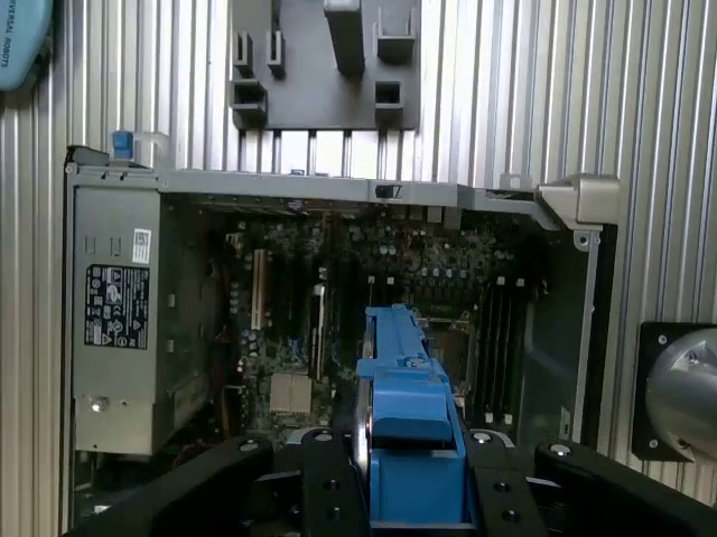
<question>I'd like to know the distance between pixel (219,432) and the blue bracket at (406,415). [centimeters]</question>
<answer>approximately 41.5 cm</answer>
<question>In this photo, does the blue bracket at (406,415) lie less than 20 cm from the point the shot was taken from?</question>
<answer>yes</answer>
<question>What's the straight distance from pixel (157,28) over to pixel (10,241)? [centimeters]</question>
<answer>approximately 29.8 cm</answer>
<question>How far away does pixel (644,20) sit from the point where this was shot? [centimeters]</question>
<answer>approximately 47.4 cm</answer>
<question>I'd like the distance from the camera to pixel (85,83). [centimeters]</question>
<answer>approximately 49.3 cm</answer>
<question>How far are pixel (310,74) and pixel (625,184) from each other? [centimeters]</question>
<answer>approximately 36.8 cm</answer>
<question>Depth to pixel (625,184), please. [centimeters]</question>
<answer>approximately 48.2 cm</answer>
